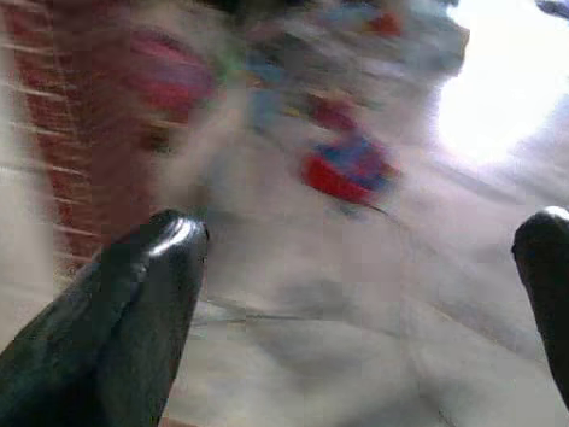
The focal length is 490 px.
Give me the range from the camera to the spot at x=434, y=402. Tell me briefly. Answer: It's 88.3 cm away.
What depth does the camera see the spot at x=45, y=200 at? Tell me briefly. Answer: Looks like 65.9 cm.
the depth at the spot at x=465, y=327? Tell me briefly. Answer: Maybe 101.2 cm.
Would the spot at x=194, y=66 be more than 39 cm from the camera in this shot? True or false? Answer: True.
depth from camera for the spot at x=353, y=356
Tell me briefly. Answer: Roughly 95.5 cm from the viewpoint.
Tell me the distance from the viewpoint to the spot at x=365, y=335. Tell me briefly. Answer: Roughly 99.3 cm from the viewpoint.
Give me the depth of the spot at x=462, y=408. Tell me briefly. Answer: I'd estimate 87.2 cm.
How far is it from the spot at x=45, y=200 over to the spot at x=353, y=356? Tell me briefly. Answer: ~61.0 cm
